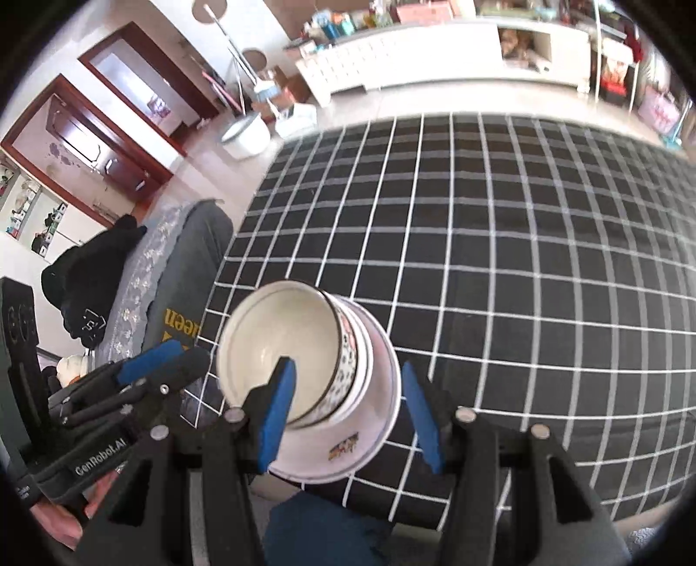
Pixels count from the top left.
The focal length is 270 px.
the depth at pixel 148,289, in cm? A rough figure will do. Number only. 50
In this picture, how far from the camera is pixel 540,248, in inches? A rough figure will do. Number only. 9
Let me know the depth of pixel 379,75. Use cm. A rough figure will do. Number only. 108
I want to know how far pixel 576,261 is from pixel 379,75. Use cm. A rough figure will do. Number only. 145
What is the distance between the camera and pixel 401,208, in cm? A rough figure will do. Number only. 32
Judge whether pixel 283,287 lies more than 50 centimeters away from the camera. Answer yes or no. no
